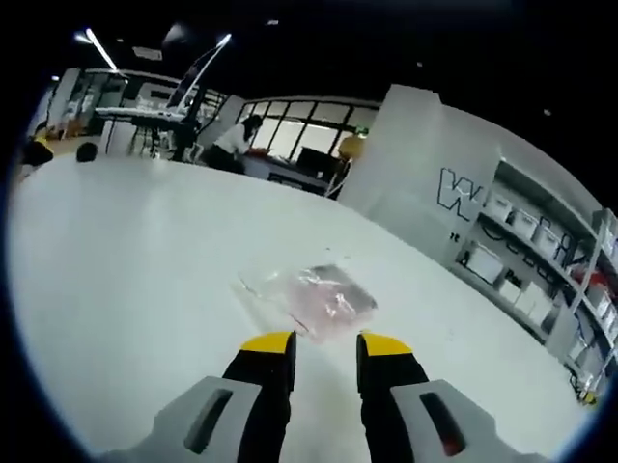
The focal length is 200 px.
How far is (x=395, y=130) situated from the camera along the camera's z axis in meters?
2.341

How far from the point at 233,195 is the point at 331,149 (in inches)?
147.36

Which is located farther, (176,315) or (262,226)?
(262,226)

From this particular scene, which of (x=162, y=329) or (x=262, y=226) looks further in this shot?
(x=262, y=226)

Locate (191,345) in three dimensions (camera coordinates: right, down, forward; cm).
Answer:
(-7.7, 6.3, 9.2)

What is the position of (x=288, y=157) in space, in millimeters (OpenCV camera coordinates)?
(-728, -1883, 4319)

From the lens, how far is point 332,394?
0.104 m

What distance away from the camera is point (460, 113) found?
6.153 feet

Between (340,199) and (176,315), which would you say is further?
(340,199)

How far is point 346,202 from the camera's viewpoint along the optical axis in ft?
9.132

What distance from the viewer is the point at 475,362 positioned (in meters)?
0.184

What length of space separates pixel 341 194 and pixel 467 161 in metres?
1.823

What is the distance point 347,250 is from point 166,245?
0.306m

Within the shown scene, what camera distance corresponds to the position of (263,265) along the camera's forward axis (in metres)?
0.216

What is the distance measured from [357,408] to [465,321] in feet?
1.117

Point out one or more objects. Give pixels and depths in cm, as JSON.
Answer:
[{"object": "resealable bag", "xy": [310, 299], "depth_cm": 19.7}]

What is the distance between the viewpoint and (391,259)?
472mm

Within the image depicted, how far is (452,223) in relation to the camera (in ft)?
6.842
